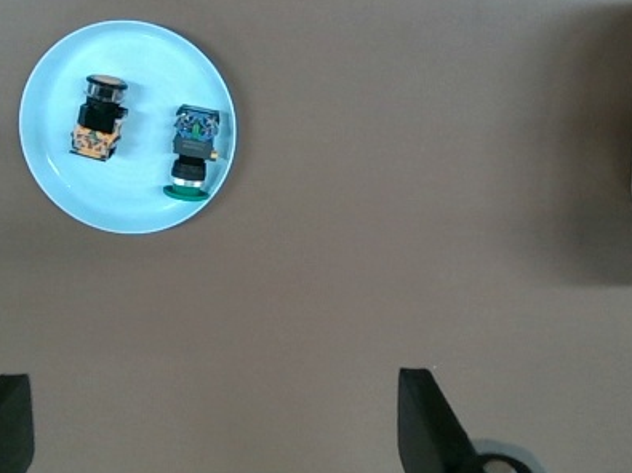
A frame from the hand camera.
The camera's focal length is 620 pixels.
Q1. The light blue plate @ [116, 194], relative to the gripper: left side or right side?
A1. Left.

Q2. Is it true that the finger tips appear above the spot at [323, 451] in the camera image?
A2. Yes.

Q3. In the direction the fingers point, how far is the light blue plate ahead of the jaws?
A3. About 38.8 cm.

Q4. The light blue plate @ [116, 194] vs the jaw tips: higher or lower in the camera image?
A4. Higher.

